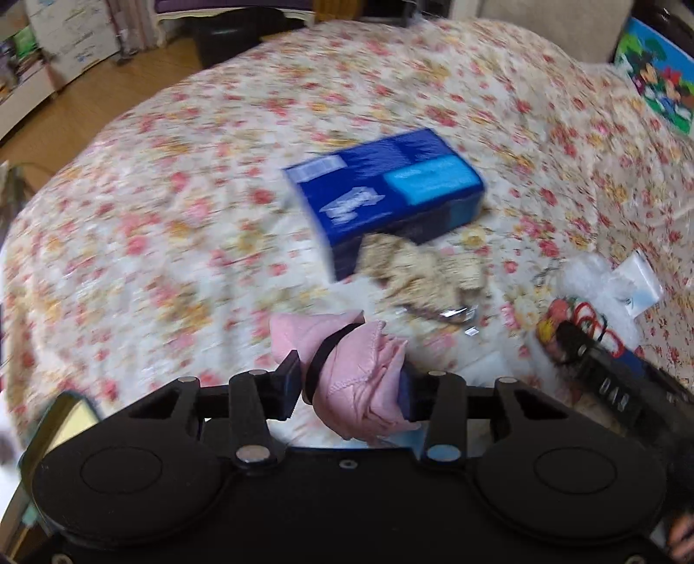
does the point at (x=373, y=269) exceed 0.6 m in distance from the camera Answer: no
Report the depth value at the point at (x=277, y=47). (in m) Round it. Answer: About 0.48 m.
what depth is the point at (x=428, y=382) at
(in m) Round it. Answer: I'd say 0.11 m.
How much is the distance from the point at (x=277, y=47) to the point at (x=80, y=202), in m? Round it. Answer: ~0.44 m
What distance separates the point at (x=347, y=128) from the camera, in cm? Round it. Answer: About 36 cm.
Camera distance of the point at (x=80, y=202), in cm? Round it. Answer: 31 cm.
